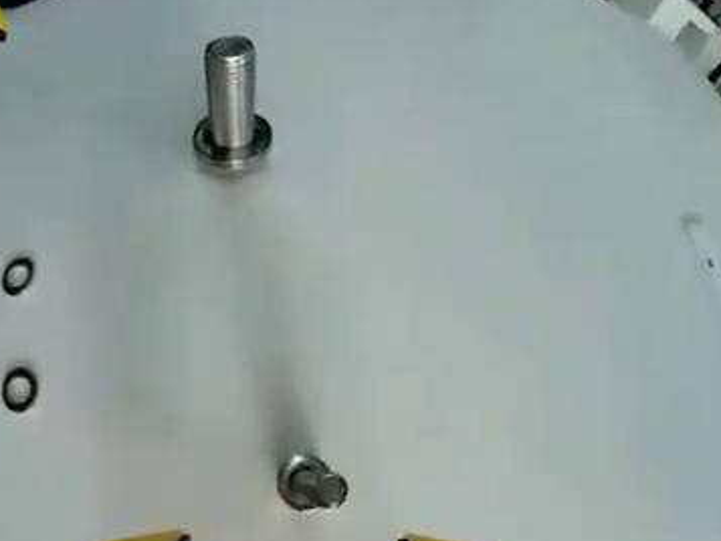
How far does the spot at pixel 275,235 lie from the point of view of this shot? Report lengths in millimeters.
180 millimetres.
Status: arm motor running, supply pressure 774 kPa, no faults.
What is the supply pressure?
774 kPa
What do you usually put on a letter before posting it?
A postage stamp
how much behind the spot at pixel 336,332 is the spot at pixel 358,103
Report lengths in millimeters.
65 millimetres.
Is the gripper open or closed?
It's open.
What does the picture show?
Two metal bolts standing on a pale surface, with two small dark rings at the left and parts of a yellow gripper at the bottom edge.
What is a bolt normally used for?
It is used to fasten parts together.
Which one is more in the foreground, the large upright bolt at pixel 231,99 or the small bolt at pixel 312,483?
The small bolt.
